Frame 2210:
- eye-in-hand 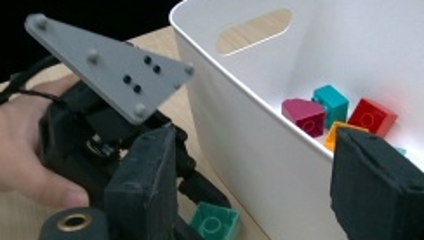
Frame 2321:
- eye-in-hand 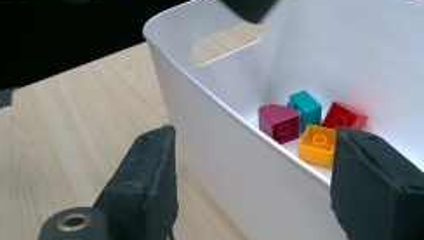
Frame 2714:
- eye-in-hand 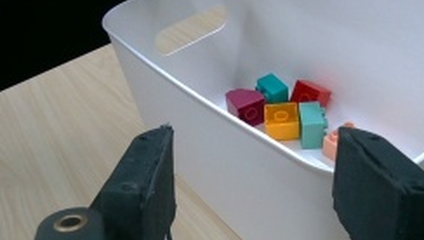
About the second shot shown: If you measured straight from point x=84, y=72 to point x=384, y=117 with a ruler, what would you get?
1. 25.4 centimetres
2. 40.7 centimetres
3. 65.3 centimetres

2. 40.7 centimetres

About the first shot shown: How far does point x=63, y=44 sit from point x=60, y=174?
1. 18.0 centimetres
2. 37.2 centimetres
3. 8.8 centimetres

3. 8.8 centimetres

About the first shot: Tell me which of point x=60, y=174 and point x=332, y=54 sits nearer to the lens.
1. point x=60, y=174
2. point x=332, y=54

1. point x=60, y=174

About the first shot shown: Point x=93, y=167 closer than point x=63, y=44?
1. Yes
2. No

2. No

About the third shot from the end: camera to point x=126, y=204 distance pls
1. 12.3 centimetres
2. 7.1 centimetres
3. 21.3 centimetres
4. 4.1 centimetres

2. 7.1 centimetres

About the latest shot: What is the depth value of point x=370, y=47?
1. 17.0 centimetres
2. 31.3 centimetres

2. 31.3 centimetres

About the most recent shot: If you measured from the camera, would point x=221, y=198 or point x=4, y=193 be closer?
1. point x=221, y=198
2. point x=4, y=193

1. point x=221, y=198

